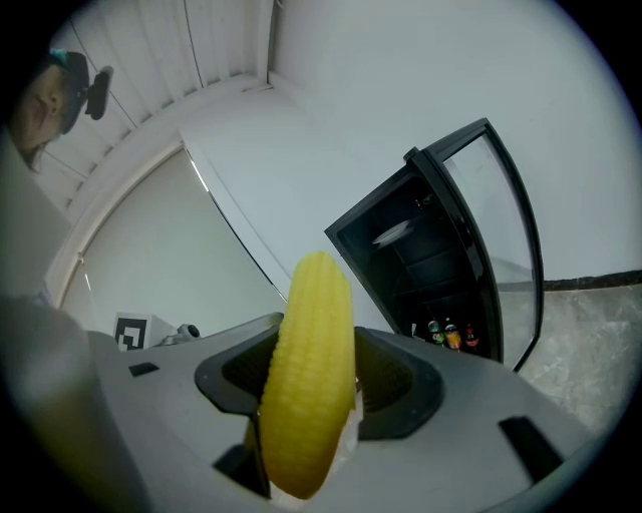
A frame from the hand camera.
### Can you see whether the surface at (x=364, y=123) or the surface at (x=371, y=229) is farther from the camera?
the surface at (x=364, y=123)

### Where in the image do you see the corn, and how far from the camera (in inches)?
(x=310, y=371), 2.0 in

